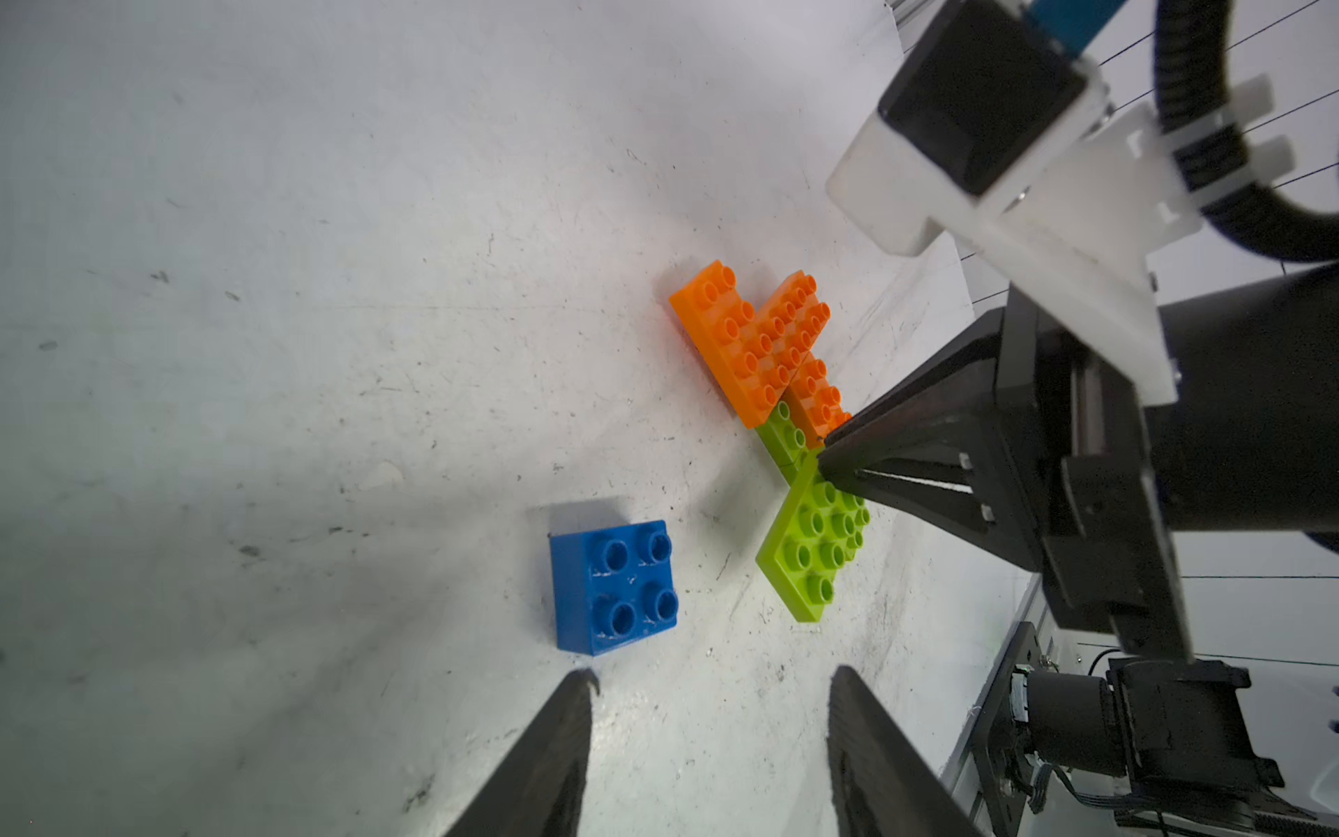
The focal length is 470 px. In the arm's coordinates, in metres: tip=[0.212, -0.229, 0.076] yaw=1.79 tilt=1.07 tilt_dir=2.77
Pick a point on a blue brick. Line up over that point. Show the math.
Blue brick: pixel (614, 587)
Going straight down, the gripper lands at: (538, 660)
Error right in the image: about 0.011 m
Error up in the image: about 0.018 m
Image right, in the arm's axes = (cos(yaw), sin(yaw)) = (cos(1.79), sin(1.79)) = (-0.217, 0.976)
Image up, in the arm's axes = (-sin(yaw), cos(yaw)) = (-0.976, -0.217)
Move = error right * image right + error up * image up = 0.011 * (-0.217, 0.976) + 0.018 * (-0.976, -0.217) = (-0.020, 0.007) m
Target = tip + move = (0.212, -0.229) + (-0.020, 0.007) = (0.192, -0.222) m
Length of the move = sqrt((-0.020)^2 + 0.007^2) = 0.021 m
Lined up already (within 0.02 m)? 0.021 >= 0.02, so no
